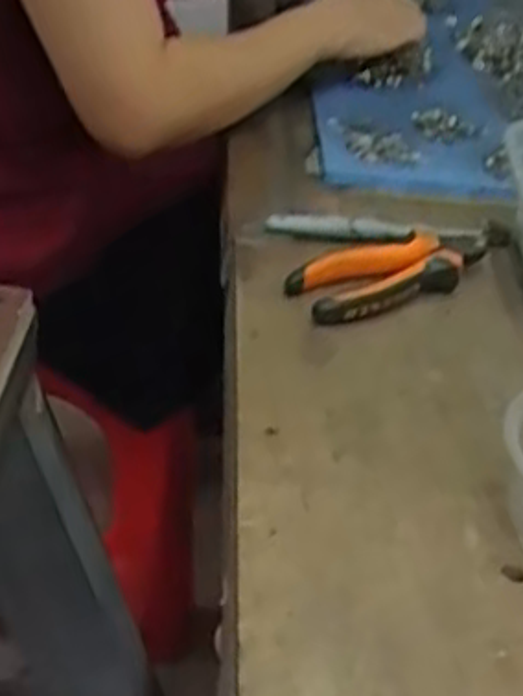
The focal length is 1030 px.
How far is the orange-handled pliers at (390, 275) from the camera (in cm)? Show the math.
Edge pixels: (284, 294), (510, 237)
Actual size across the line of sight ≈ 15.8 cm
Apparent size = √((510 - 284)² + (294 - 237)²) = 233 px
Distance from the camera = focal length · actual size / apparent size = 1030 · 15.8 / 233 = 69.8 cm
